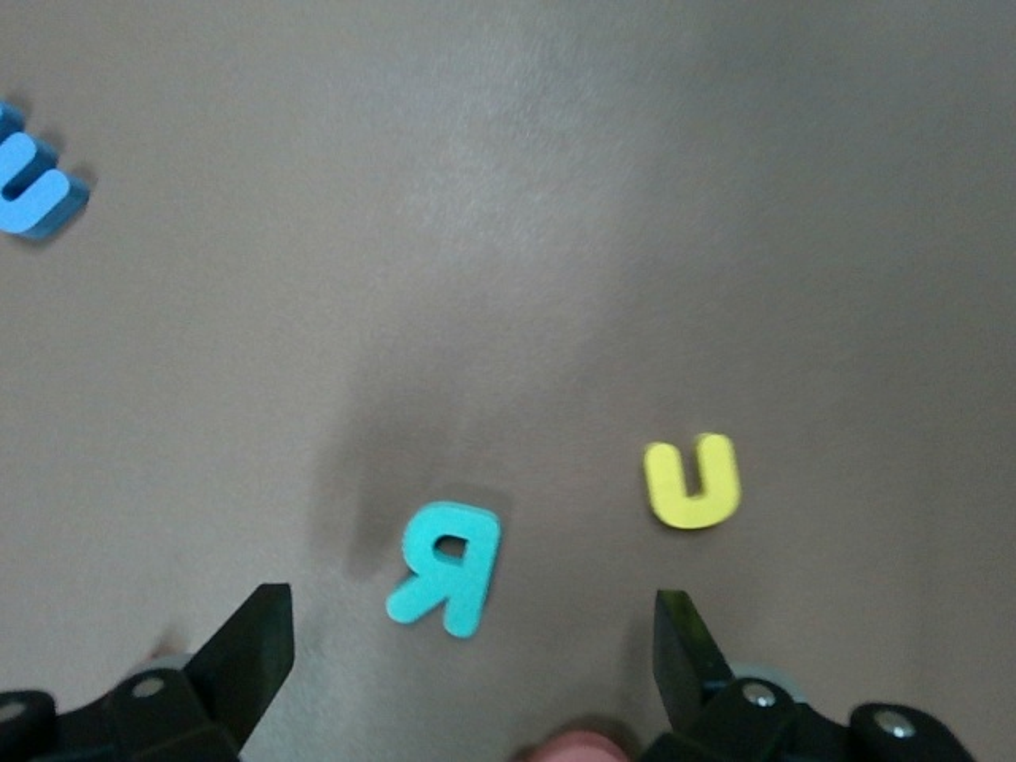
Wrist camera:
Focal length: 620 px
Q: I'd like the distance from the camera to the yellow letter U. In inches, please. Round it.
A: about 6 inches
